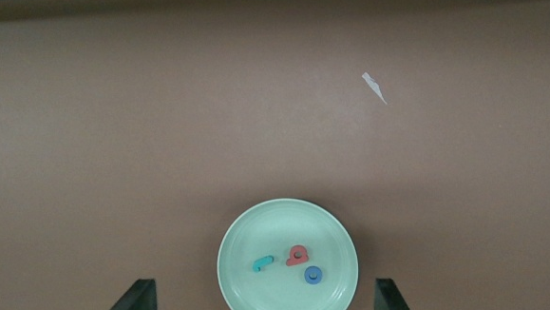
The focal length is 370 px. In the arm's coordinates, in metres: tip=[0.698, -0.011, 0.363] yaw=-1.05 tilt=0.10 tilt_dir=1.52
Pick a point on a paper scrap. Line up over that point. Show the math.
Paper scrap: pixel (369, 81)
Where the gripper would land: (304, 181)
Offset right in the image ≈ 0.095 m
Offset up in the image ≈ 0.142 m
Image right, in the arm's axes = (cos(yaw), sin(yaw)) = (cos(-1.05), sin(-1.05)) = (0.498, -0.867)
Image up, in the arm's axes = (-sin(yaw), cos(yaw)) = (0.867, 0.498)
Move = offset right × image right + offset up × image up = 0.095 × (0.498, -0.867) + 0.142 × (0.867, 0.498) = (0.170, -0.012) m
Target = tip + move = (0.698, -0.011) + (0.170, -0.012) = (0.868, -0.023) m
Distance to move = √(0.170² + (-0.012)²) = 0.170 m
Lined up already (within 0.02 m)? 0.170 ≥ 0.02, so no
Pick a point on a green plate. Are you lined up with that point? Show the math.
Green plate: pixel (273, 300)
Where the gripper would land: (304, 181)
Offset right in the image ≈ -0.047 m
Offset up in the image ≈ -0.171 m
Image right, in the arm's axes = (cos(yaw), sin(yaw)) = (cos(-1.05), sin(-1.05)) = (0.498, -0.867)
Image up, in the arm's axes = (-sin(yaw), cos(yaw)) = (0.867, 0.498)
Move = offset right × image right + offset up × image up = -0.047 × (0.498, -0.867) + (-0.171) × (0.867, 0.498) = (-0.172, -0.044) m
Target = tip + move = (0.698, -0.011) + (-0.172, -0.044) = (0.526, -0.055) m
Distance to move = √((-0.172)² + (-0.044)²) = 0.178 m
Lined up (within 0.02 m)? 0.178 ≥ 0.02, so no
